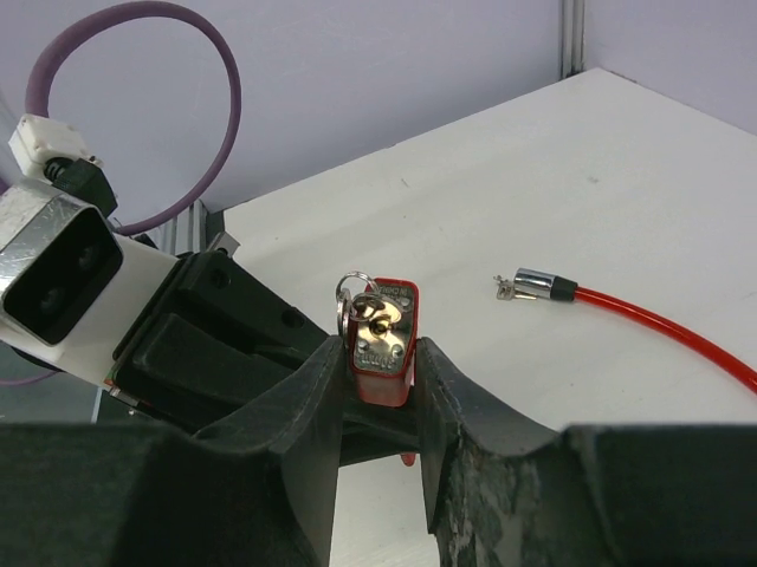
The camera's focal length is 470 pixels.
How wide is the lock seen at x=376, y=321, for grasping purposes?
About 0.021 m
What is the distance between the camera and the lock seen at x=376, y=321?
About 0.137 m
